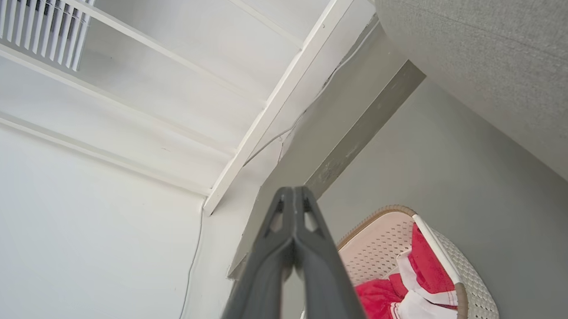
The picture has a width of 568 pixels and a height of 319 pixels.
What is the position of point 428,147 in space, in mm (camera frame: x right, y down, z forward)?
(301, -25, 603)

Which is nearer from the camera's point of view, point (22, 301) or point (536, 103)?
point (536, 103)

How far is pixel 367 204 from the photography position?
2.258ft

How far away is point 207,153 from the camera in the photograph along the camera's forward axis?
3.475 ft

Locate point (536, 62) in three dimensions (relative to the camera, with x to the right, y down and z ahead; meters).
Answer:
(0.165, -0.063, 0.186)

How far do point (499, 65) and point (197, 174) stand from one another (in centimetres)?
95.3

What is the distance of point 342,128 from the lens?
79.1cm

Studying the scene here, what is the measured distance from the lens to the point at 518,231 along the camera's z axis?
40.1 centimetres

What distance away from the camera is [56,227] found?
82.4 centimetres

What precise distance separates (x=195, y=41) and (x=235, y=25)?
0.469ft

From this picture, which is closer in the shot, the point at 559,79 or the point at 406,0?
the point at 559,79

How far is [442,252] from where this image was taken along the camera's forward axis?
33.9cm

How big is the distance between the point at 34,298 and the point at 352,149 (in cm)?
99.1

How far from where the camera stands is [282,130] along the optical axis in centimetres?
112.2

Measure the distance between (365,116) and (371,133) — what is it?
56 mm

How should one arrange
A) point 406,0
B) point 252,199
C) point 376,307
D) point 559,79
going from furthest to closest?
point 252,199
point 376,307
point 406,0
point 559,79

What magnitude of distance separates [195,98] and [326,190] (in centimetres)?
56.7

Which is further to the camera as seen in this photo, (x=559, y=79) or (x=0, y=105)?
(x=0, y=105)

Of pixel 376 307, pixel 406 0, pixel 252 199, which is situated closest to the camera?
pixel 406 0

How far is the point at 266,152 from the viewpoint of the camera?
116.7 centimetres

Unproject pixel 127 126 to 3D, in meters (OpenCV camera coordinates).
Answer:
(-0.508, -0.107, 0.941)

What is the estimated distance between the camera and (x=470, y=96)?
30.0 cm

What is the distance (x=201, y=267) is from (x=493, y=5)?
104.2 cm
